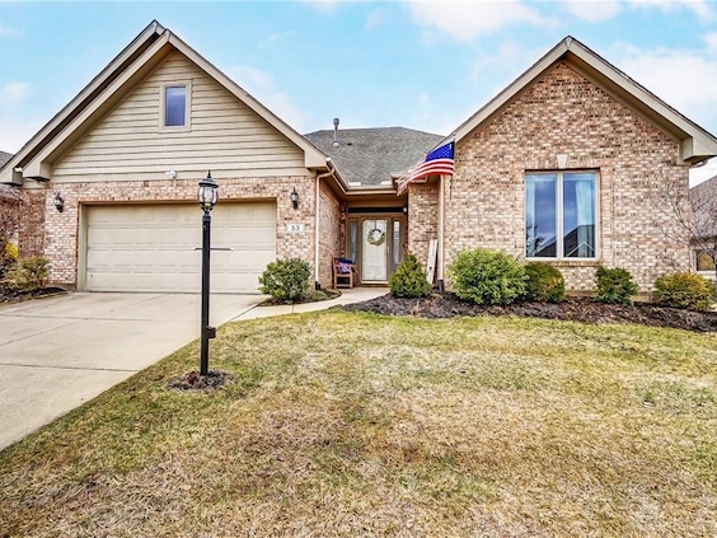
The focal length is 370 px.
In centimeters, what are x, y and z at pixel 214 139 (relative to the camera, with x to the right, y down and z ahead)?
(-356, -321, 927)

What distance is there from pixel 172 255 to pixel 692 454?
10069 mm

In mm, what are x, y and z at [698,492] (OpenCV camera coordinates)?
(1918, 1260, 2076)

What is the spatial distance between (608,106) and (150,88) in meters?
10.9

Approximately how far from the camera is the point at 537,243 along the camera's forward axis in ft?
27.6

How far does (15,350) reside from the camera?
4.66 metres

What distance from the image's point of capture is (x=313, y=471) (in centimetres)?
223

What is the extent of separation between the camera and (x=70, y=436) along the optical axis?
8.68ft

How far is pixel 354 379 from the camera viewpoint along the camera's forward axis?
3742 millimetres

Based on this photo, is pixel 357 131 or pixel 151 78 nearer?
pixel 151 78

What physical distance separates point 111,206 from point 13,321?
14.5 ft

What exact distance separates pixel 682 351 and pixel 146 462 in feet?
20.1

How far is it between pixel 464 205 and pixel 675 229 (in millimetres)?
4392

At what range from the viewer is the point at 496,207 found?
838 cm

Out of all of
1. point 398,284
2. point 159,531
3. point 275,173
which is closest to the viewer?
point 159,531

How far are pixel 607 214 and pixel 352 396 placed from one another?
24.8ft

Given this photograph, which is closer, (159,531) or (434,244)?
(159,531)

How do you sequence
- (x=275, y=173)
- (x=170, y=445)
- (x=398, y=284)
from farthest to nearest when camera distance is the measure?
(x=275, y=173)
(x=398, y=284)
(x=170, y=445)

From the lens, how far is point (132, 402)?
3169 mm

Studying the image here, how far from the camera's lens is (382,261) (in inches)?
502

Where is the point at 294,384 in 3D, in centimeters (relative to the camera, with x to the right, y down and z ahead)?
(-61, 110, 357)

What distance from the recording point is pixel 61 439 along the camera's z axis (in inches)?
103

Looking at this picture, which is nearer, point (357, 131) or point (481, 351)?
point (481, 351)
